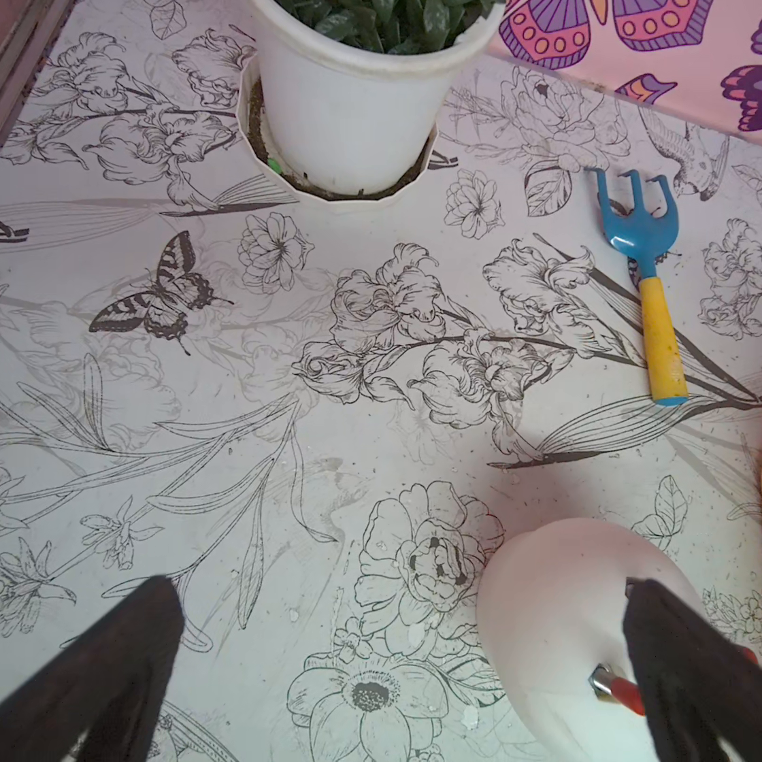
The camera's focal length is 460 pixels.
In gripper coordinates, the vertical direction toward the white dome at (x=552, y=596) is down.
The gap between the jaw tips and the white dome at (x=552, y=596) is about 0.170 meters.
